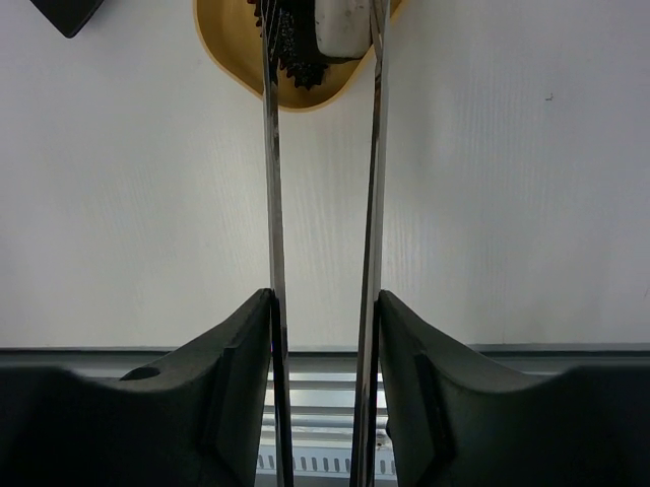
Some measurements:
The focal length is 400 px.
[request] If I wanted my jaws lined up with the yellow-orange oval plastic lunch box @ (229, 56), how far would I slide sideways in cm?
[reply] It's 6.1 cm to the left.
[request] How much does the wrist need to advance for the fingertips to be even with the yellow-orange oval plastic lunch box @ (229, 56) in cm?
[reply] Roughly 17.2 cm ahead of the tips.
